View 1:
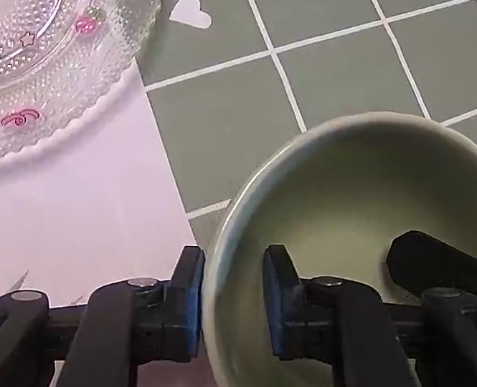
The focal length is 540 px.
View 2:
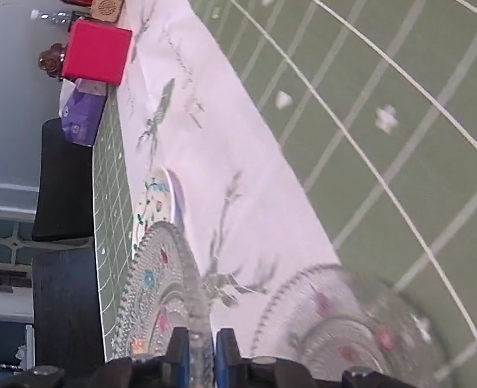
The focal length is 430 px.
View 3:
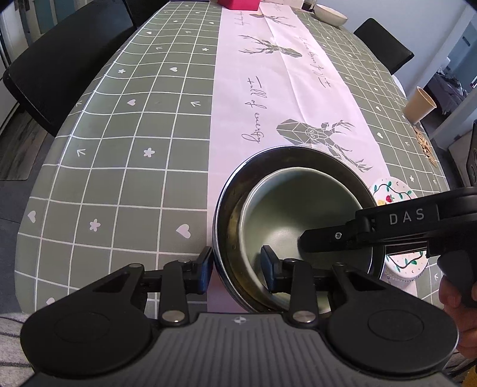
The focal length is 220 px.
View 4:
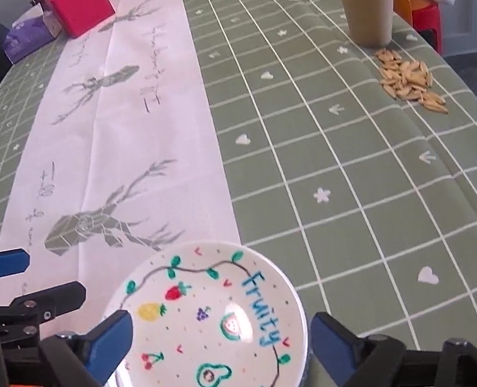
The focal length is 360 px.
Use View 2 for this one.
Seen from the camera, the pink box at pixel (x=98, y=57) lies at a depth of 82.8 cm.
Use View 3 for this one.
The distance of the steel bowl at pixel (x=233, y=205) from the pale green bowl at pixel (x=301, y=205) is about 6.1 cm.
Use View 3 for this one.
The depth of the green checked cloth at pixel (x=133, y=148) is 25.0 cm.
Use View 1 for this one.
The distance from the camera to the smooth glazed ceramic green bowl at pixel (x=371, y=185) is 16.2 cm.
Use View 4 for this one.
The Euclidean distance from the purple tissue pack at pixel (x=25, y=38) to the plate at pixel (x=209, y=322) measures 92.0 cm.
